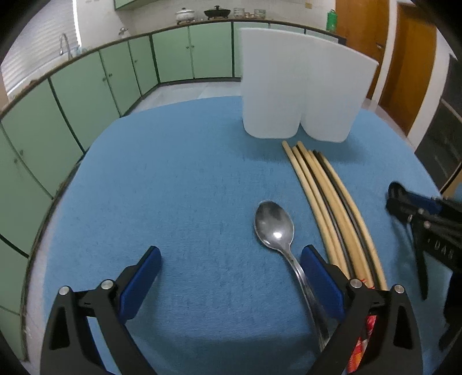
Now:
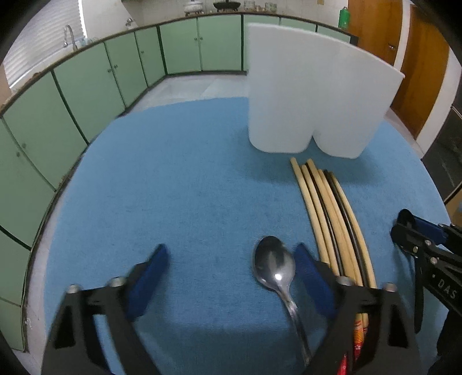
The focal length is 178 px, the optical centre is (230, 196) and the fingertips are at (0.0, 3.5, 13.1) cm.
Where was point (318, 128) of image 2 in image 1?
[305, 116]
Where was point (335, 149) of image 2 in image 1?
[322, 134]
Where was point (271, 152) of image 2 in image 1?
[264, 138]
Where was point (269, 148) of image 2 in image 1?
[262, 135]
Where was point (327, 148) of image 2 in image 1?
[314, 134]
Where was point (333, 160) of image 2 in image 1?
[321, 143]
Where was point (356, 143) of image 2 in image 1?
[340, 127]
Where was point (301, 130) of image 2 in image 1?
[290, 118]
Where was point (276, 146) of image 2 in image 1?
[268, 132]
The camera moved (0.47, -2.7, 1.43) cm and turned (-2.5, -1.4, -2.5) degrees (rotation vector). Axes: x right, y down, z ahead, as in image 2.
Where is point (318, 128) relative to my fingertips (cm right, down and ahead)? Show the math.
Match in image 1: (305, 116)
Lens distortion: too large to triangulate
Depth by eye ≈ 14.1 cm
Right of the camera ≈ 8.1 cm
Down from the camera ≈ -6.2 cm
From the fingertips = (right, down, depth) - fingertips = (8.1, -6.2, 14.1) - (0.0, 3.5, 13.1) = (8.1, -9.7, 1.0) cm
Between the fingers? no
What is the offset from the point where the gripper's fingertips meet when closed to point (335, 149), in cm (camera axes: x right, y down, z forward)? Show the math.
Match in image 1: (322, 134)
Lens distortion: too large to triangulate
Depth by eye ≈ 15.8 cm
Right of the camera ≈ 11.1 cm
Down from the camera ≈ -4.9 cm
From the fingertips = (right, down, depth) - fingertips = (11.1, -4.9, 15.8) - (0.0, 3.5, 13.1) = (11.1, -8.4, 2.7) cm
Between the fingers? no
